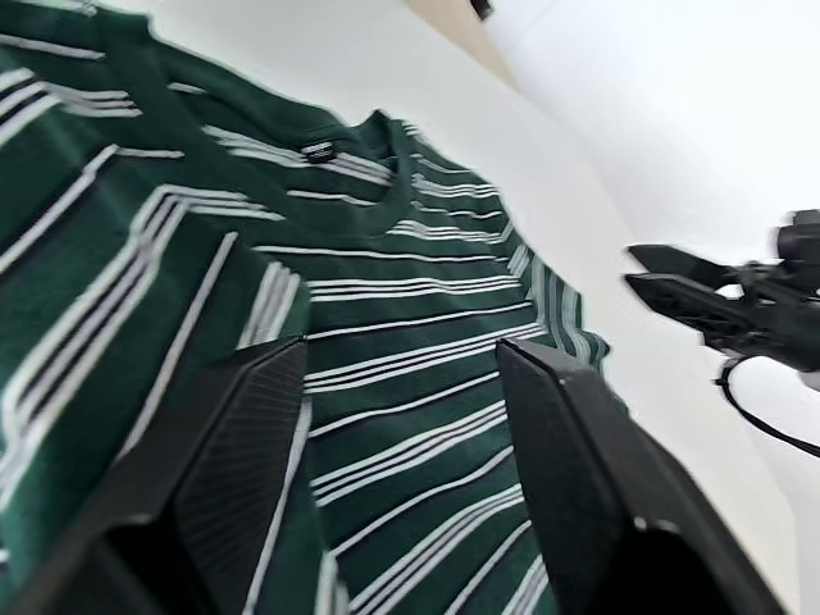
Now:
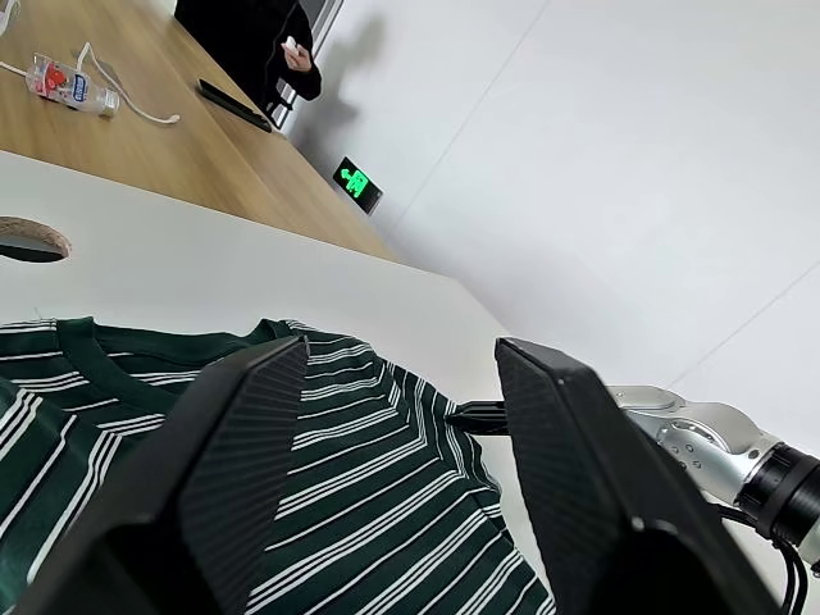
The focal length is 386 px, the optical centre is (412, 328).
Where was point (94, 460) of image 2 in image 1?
[142, 227]
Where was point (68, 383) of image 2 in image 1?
[110, 108]
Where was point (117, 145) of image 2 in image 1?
out of view
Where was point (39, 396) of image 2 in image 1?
[62, 113]
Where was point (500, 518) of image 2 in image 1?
hidden
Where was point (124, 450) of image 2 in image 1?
[188, 231]
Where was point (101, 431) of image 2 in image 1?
[155, 188]
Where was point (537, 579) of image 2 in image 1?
hidden
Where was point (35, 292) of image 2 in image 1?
out of view
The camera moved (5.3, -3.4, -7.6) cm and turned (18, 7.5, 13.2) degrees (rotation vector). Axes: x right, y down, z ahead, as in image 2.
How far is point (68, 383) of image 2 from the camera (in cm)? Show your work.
Same point in image 1: (110, 108)
Lens distortion: small
Without the rotation = (110, 108) rotated by (-18, -7.5, -13.2) degrees = (24, 309)
Disparity in y = 309 - 383 = -74 px
Pixels from centre = 309 - 328 = -19 px
Depth = (focal length × move down - pixels from centre × move ahead) / disparity = (386 × (-3.4) - (-19) × (-7.6)) / (-74) = (-1312.4 - 144.4) / (-74) = -1456.8 / (-74) = 19.7 cm
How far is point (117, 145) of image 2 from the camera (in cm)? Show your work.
Same point in image 1: out of view, so can't triangulate
Depth by eye ≈ 41.5 cm
